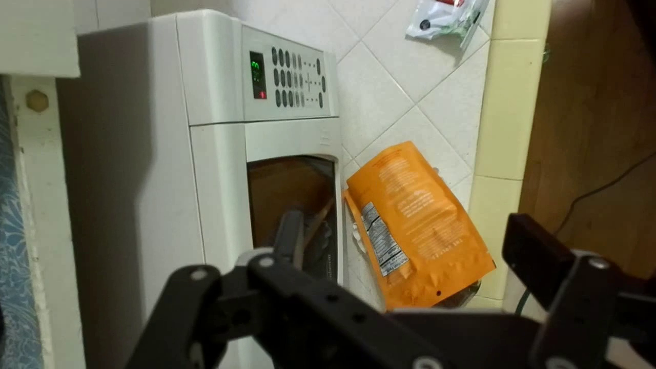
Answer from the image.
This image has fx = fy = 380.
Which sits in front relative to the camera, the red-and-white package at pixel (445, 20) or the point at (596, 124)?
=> Closer: the red-and-white package at pixel (445, 20)
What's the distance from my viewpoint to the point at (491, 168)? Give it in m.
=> It's roughly 0.446 m from the lens.
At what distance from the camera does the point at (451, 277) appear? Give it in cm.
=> The camera is 38.8 cm from the point at (451, 277).
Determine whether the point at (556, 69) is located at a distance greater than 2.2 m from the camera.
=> no
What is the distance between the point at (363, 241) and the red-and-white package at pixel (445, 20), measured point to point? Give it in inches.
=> Around 11.0 in, point to point.
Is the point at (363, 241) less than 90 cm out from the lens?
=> yes
